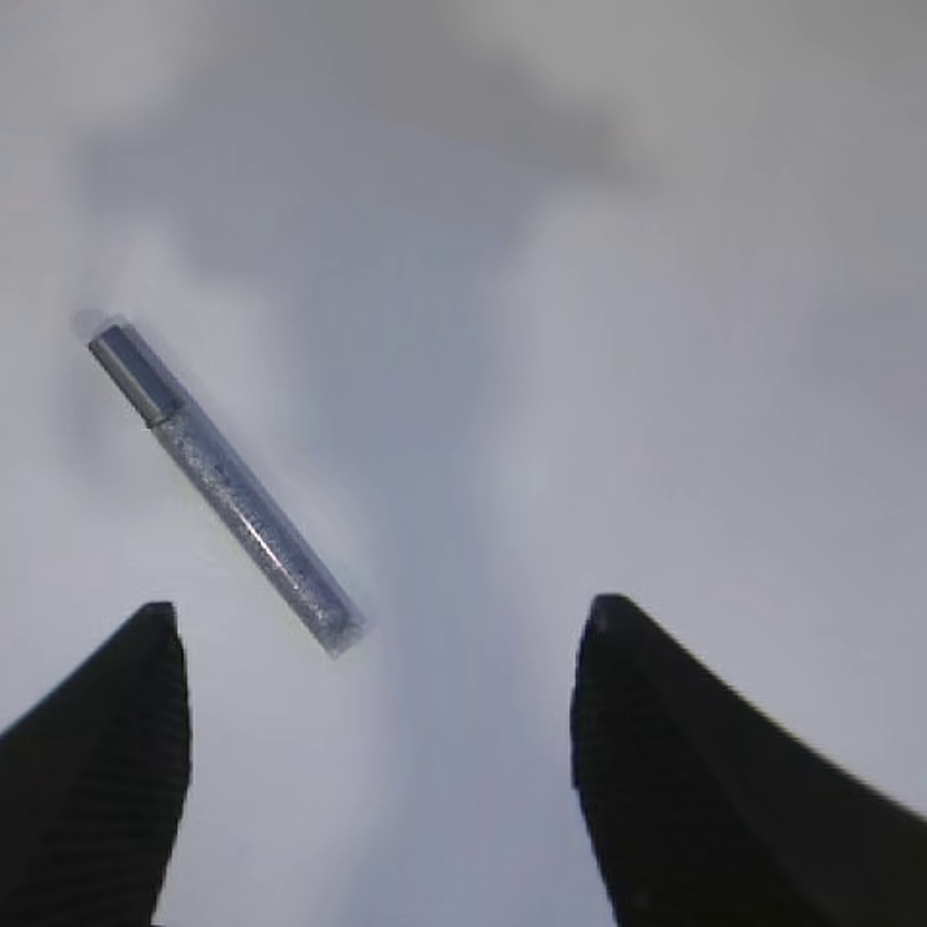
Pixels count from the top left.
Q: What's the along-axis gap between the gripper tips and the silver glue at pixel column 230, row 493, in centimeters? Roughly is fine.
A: The silver glue at pixel column 230, row 493 is 17 cm ahead.
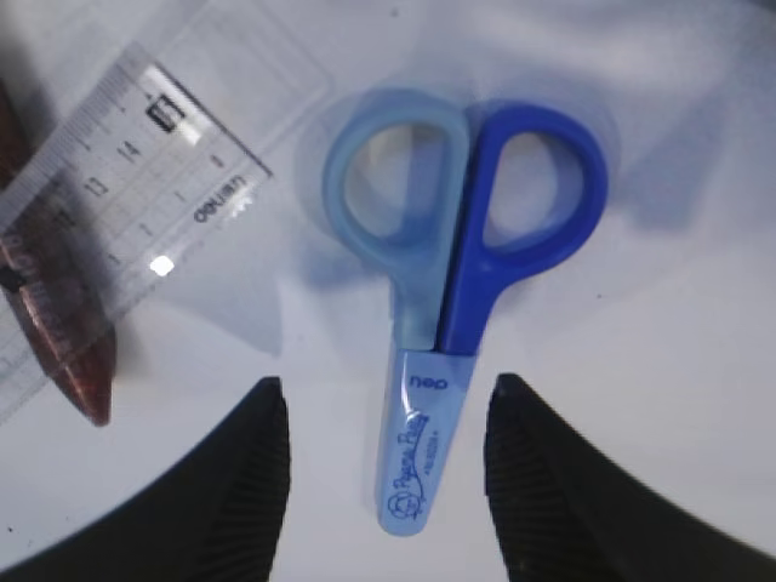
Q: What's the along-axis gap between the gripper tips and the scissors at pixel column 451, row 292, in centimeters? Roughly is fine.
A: The scissors at pixel column 451, row 292 is 1 cm ahead.
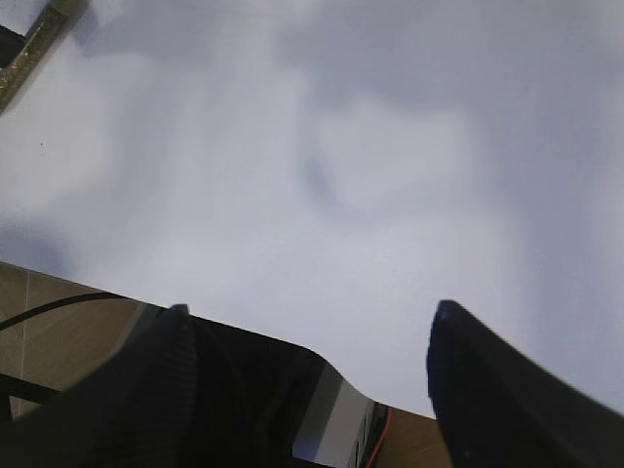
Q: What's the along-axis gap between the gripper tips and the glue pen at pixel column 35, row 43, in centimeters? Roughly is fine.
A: The glue pen at pixel column 35, row 43 is 25 cm ahead.
